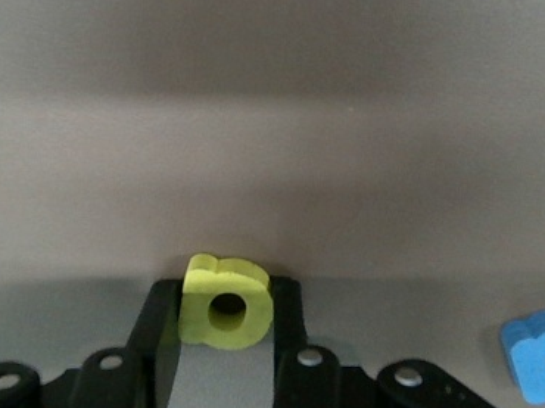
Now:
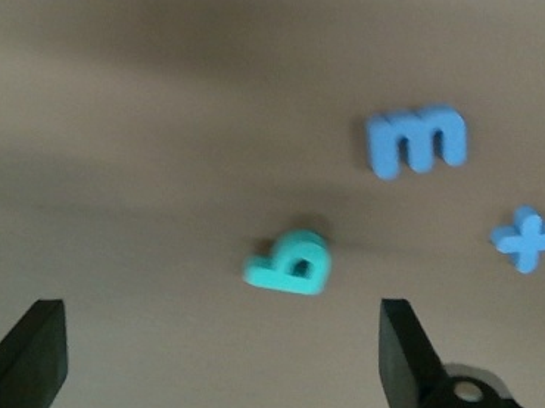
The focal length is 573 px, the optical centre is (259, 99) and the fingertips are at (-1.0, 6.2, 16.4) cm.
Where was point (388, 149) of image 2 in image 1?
[537, 369]
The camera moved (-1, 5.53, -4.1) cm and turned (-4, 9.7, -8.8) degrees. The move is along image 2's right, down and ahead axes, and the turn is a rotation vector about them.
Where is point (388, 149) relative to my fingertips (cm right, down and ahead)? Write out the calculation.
Same point in image 1: (537, 369)
Lens distortion: small
With the camera's turn undone = (537, 369) rotated by (4, -9.7, 8.8) degrees = (383, 337)
Disparity in y = 337 − 149 = 188 px
Pixels from centre = 337 − 99 = 238 px
Depth = (focal length × move down − pixels from centre × move ahead) ÷ disparity = (573 × 5.53 − 238 × (-4.1)) ÷ 188 = (3168.69 − (-975.8)) ÷ 188 = 4144.49 ÷ 188 = 22.0 cm
Right of the camera = (x − centre x) × depth ÷ focal length = (388 − 259) × 22.0 ÷ 573 = 5.0 cm
Down from the camera = (y − centre y) × depth ÷ focal length = (149 − 99) × 22.0 ÷ 573 = 1.9 cm
From the fingertips = (right, down, depth) − fingertips = (5.0, 1.9, 22.0) − (-1.0, 6.2, 16.4) = (6.0, -4.3, 5.6) cm
Would closing now pinch that exact spot? no
